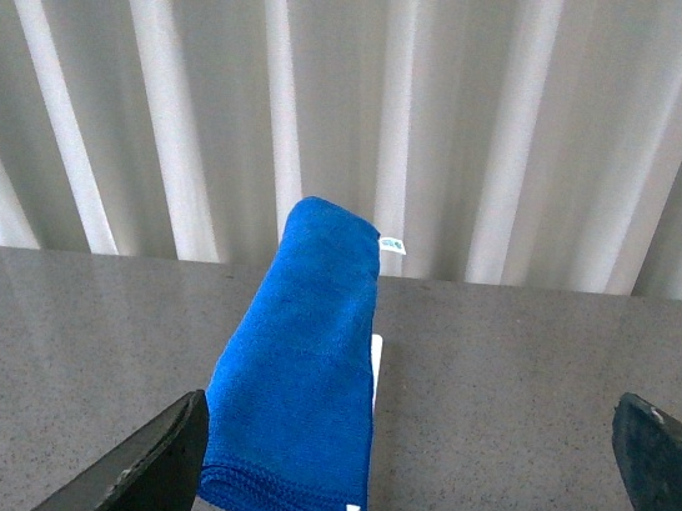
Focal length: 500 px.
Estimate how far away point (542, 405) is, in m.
0.510
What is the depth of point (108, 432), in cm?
45.5
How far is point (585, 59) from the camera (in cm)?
57.0
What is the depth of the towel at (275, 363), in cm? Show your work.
Physical size ≈ 10.0 cm
Opposite edges: (220, 356), (377, 378)
Apparent size = √((377 − 220)² + (378 − 356)²) = 159 px
Distance = focal length × physical size / apparent size = 500 × 10.0 / 159 = 31.4 cm
